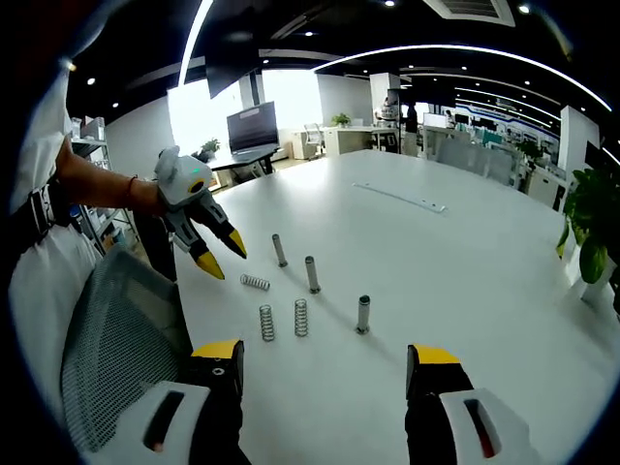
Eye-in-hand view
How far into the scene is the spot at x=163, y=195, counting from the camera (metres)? 0.212
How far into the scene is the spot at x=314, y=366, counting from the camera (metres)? 0.198
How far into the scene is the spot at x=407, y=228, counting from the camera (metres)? 0.402
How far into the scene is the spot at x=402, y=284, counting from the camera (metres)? 0.281
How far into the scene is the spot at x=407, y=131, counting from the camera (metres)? 3.450
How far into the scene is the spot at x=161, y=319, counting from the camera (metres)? 0.242
